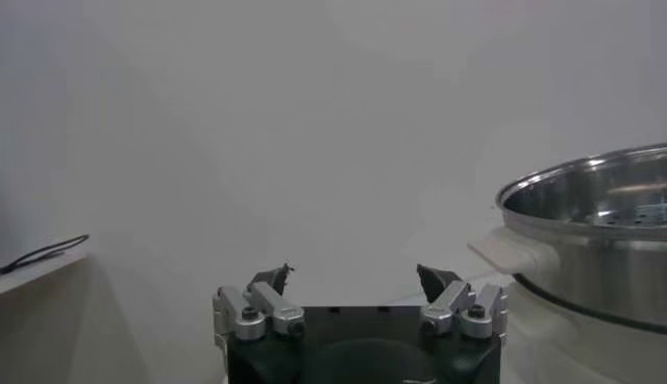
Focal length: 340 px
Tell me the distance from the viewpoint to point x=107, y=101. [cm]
62
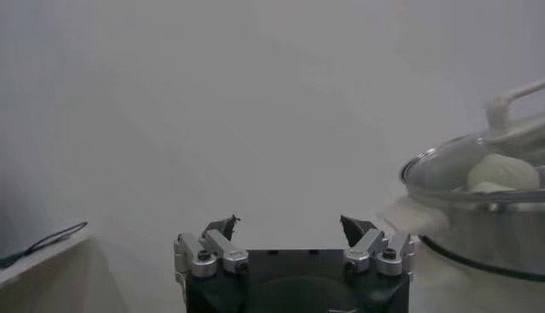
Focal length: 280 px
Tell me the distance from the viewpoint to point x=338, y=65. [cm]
63
